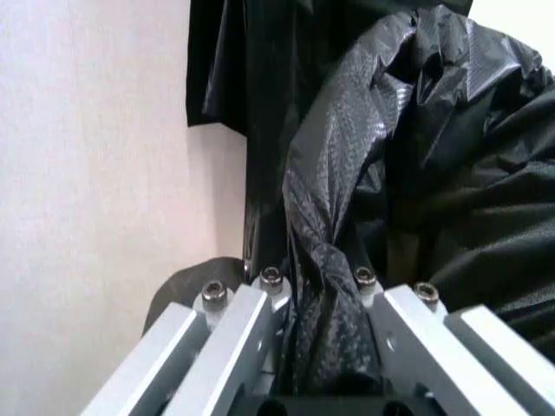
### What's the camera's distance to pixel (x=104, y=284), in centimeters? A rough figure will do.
31 centimeters.

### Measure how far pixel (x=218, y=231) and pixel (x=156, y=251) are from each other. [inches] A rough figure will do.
3 inches.

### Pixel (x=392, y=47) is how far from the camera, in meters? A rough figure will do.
0.12 meters.

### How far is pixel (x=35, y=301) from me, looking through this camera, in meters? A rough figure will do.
0.29 meters.

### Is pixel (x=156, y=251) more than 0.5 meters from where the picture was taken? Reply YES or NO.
NO.

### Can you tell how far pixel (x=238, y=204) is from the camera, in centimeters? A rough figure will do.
33 centimeters.

